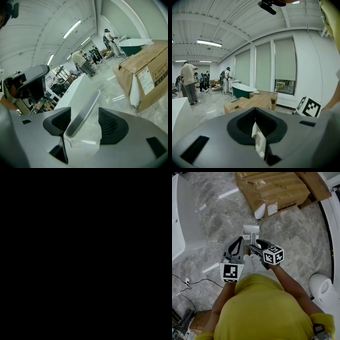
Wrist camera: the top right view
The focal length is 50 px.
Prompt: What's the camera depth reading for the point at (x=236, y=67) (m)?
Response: Looks like 3.04 m.

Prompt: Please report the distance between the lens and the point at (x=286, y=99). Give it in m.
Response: Roughly 1.50 m.

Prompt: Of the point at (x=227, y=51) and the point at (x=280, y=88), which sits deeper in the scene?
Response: Farther: the point at (x=227, y=51)

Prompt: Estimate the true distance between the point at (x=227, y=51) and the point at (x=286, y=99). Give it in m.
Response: Around 4.27 m, point to point.

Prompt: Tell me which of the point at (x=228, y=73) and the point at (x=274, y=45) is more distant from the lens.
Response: Looks like the point at (x=228, y=73).

